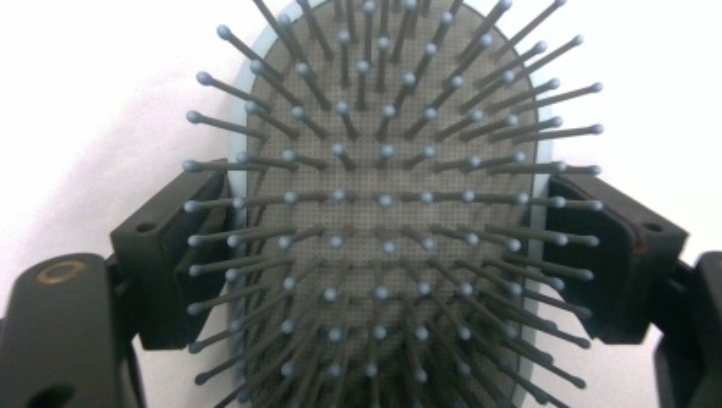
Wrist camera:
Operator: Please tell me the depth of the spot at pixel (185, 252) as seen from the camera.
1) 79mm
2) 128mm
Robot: 1) 79mm
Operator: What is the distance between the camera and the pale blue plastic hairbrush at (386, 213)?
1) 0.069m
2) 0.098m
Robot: 2) 0.098m
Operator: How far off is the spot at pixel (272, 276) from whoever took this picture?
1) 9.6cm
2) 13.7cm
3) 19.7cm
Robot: 1) 9.6cm
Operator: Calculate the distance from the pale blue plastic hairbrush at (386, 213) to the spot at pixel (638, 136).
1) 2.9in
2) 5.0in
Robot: 2) 5.0in
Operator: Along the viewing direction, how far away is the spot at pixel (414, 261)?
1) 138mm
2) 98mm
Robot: 2) 98mm
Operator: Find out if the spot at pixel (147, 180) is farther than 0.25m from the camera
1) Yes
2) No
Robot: 2) No
